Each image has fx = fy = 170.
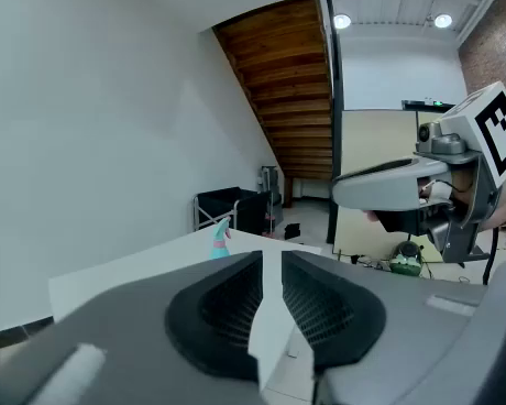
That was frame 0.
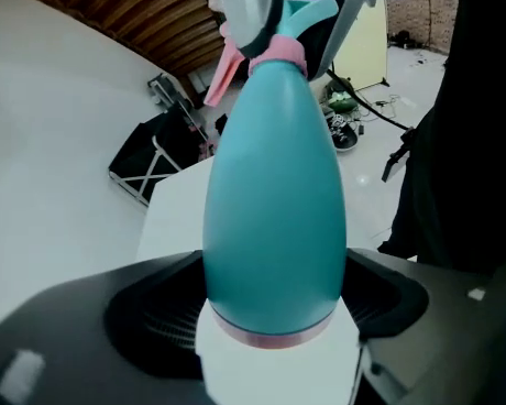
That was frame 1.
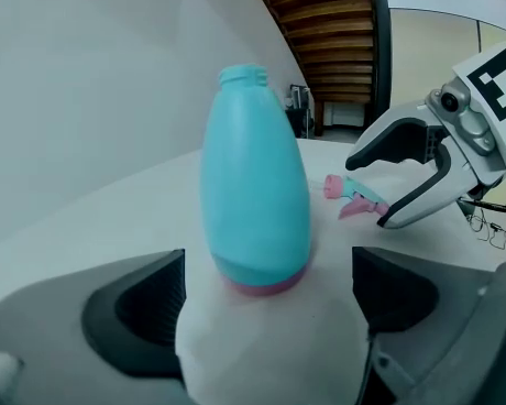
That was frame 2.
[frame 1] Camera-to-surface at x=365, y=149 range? ~1.24 m
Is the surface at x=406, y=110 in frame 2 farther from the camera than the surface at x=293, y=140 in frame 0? no
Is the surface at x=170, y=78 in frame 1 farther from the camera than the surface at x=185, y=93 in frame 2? yes
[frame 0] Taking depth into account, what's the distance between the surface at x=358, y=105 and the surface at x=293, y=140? ~1.41 m
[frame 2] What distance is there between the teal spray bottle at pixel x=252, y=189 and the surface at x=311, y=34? ~2.47 m
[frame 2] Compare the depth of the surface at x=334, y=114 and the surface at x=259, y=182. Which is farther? the surface at x=334, y=114
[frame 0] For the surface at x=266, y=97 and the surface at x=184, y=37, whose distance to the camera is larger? the surface at x=266, y=97
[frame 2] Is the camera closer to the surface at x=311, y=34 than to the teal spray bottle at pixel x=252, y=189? no
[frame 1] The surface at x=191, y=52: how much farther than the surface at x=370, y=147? ~0.74 m
